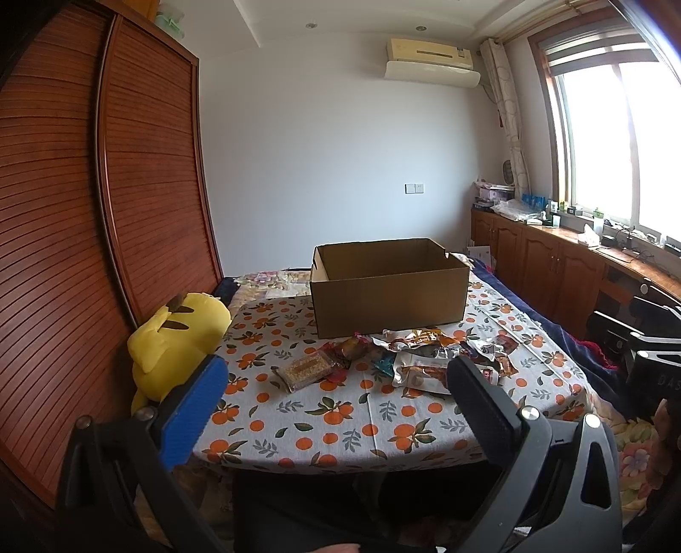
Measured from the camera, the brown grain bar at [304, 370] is 39.3 cm away.
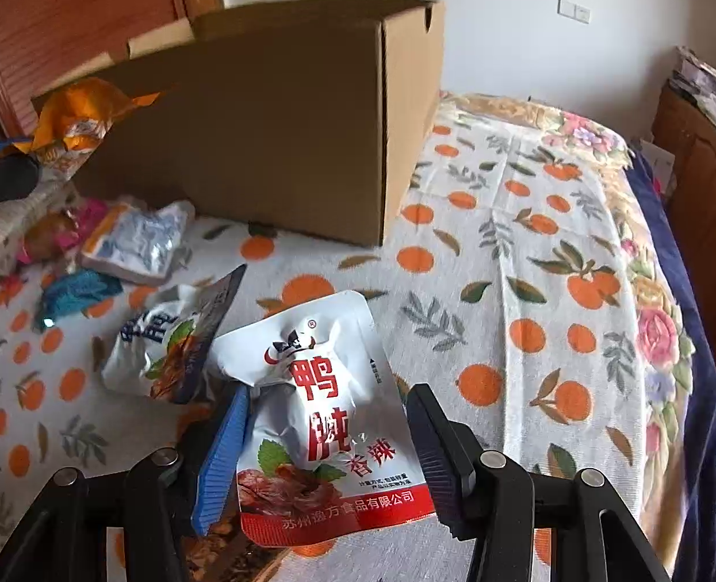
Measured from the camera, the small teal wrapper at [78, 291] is 17.3 cm away.
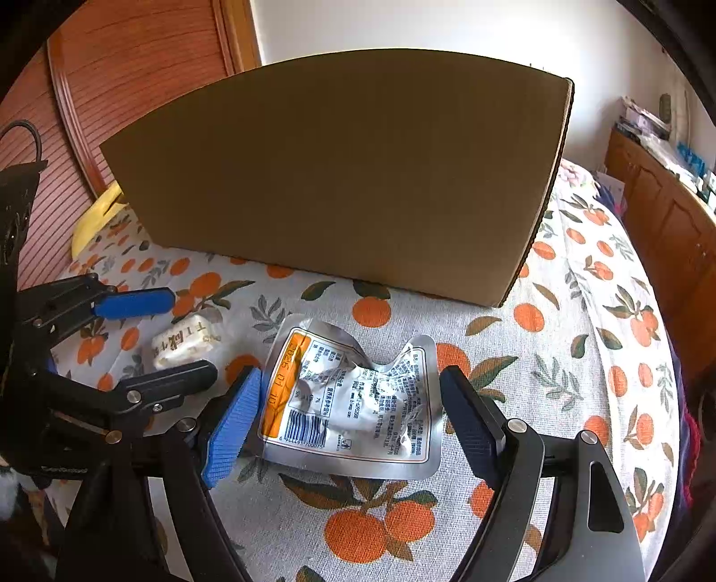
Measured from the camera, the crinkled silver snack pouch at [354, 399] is 10.2 cm away.
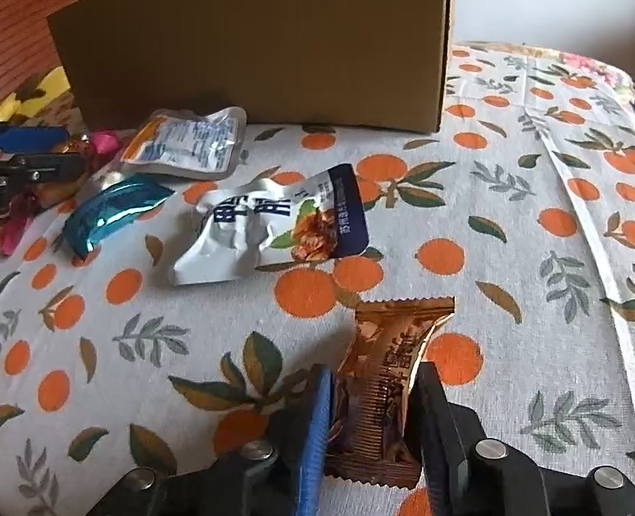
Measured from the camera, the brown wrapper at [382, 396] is 10.3 cm away.
